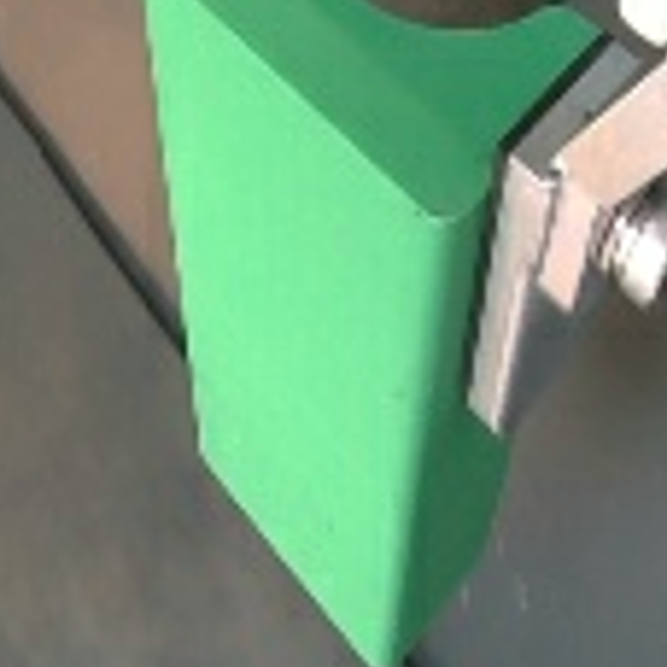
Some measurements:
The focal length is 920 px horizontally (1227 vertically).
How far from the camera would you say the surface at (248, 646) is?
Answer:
~38.5 cm
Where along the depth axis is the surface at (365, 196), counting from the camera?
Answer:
~11.2 cm
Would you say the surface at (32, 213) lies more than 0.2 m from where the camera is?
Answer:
Yes
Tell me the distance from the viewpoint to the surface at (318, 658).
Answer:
~38.2 cm
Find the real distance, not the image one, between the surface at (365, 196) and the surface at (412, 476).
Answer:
~4.0 cm
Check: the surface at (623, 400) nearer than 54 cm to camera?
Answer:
Yes
